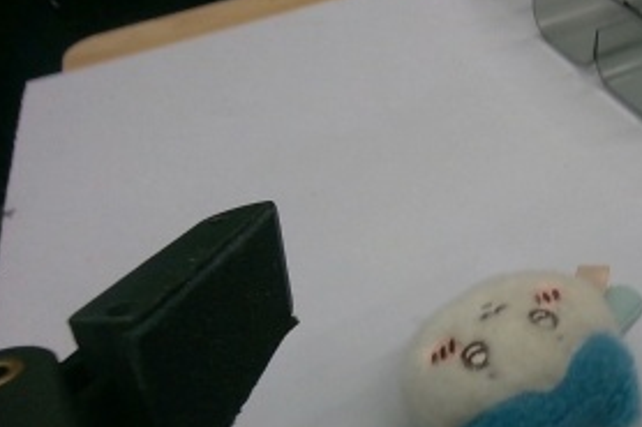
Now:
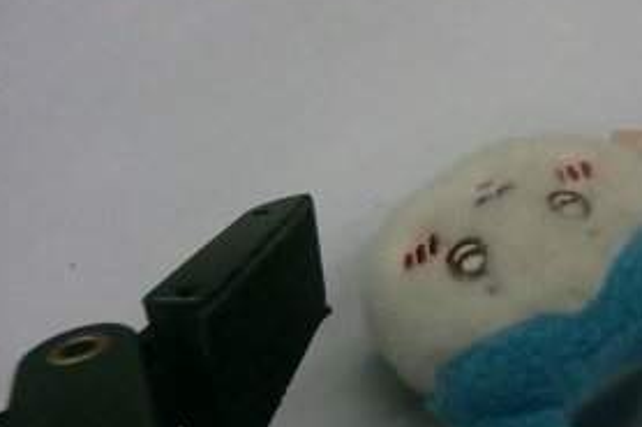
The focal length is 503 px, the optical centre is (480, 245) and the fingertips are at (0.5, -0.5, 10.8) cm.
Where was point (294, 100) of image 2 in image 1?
[343, 239]
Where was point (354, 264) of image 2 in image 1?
[395, 360]
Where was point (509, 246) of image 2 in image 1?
[503, 346]
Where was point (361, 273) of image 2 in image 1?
[400, 366]
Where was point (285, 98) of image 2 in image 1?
[336, 237]
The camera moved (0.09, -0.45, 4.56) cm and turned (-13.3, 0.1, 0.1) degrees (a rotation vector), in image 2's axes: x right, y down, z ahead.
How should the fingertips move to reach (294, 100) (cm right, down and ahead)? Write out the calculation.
Match in image 1: (343, 239)
Lens distortion: small
Without the rotation = (343, 239) rotated by (13.3, -0.1, -0.1) degrees = (338, 120)
Disparity in x = 338 − 294 = 44 px
Pixels from centre = 338 − 480 = -142 px
Depth = (focal length × move right − pixels from centre × move ahead) / disparity = (503 × 0.09 − (-142) × 4.56) / 44 = (45.27 − (-647.52)) / 44 = 692.79 / 44 = 15.7 cm
Right of the camera = (x − centre x) × depth / focal length = (294 − 480) × 15.7 / 503 = -5.8 cm
Down from the camera = (y − centre y) × depth / focal length = (100 − 245) × 15.7 / 503 = -4.5 cm
Offset = (right, down, depth) − fingertips = (-5.8, -4.5, 15.7) − (0.5, -0.5, 10.8) = (-6.3, -4.0, 4.9) cm
Between the fingers? no
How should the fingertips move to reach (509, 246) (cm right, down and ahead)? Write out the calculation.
Match in image 1: (503, 346)
Lens distortion: small
Without the rotation = (503, 346) rotated by (13.3, -0.1, -0.1) degrees = (502, 228)
Disparity in y = 228 − 246 = -18 px
Pixels from centre = 228 − 245 = -17 px
Depth = (focal length × move down − pixels from centre × move ahead) / disparity = (503 × (-0.45) − (-17) × 4.56) / (-18) = (-226.35 − (-77.52)) / (-18) = -148.83 / (-18) = 8.3 cm
Right of the camera = (x − centre x) × depth / focal length = (509 − 480) × 8.3 / 503 = 0.5 cm
Down from the camera = (y − centre y) × depth / focal length = (246 − 245) × 8.3 / 503 = 0.0 cm
Offset = (right, down, depth) − fingertips = (0.5, 0.0, 8.3) − (0.5, -0.5, 10.8) = (0.0, 0.5, -2.5) cm
Between the fingers? maybe
